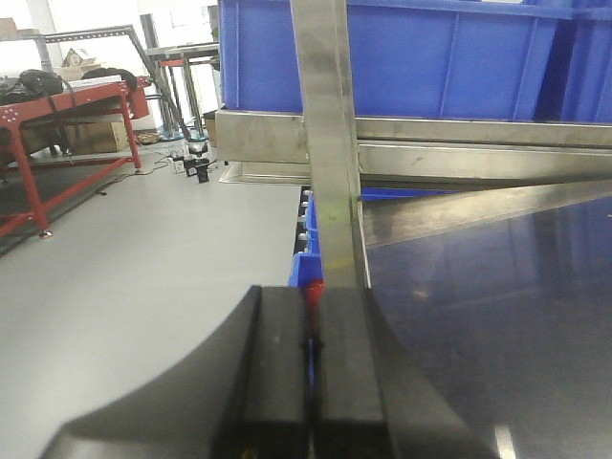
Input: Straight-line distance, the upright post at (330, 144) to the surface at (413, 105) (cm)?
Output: 15.1 cm
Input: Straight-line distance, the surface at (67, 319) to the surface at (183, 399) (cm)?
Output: 207.8 cm
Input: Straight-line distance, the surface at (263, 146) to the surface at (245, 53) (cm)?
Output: 13.1 cm
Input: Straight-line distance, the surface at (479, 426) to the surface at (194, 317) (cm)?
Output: 163.3 cm
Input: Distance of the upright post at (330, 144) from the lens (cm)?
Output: 59.4 cm
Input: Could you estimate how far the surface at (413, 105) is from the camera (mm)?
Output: 659 mm
